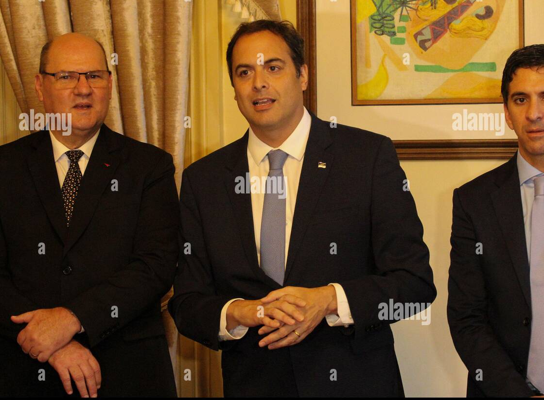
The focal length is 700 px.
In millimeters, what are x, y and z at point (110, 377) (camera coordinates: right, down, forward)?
(-603, 663, 2600)

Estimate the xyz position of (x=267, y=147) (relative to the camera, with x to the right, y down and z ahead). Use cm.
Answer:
(-2, -20, 266)

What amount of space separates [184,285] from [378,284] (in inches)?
28.1

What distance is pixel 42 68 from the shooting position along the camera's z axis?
113 inches

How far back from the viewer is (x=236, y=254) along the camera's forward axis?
2516 millimetres

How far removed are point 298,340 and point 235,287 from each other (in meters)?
0.33

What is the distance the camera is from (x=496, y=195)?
102 inches

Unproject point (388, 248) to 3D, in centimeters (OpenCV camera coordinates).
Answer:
(41, 17, 245)

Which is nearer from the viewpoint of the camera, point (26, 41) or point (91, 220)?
point (91, 220)

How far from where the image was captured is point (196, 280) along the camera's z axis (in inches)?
101

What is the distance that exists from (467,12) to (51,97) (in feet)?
6.53

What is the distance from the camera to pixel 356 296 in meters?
2.32

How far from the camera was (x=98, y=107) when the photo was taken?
9.27 ft

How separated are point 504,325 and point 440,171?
1.13m

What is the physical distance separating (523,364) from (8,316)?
6.03 ft

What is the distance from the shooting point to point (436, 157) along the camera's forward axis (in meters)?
3.44

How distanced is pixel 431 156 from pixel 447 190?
0.19 meters

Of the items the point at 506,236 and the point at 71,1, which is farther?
the point at 71,1

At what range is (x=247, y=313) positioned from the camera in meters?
2.32

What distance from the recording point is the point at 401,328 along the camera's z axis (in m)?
3.49

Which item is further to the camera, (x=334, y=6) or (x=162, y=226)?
(x=334, y=6)
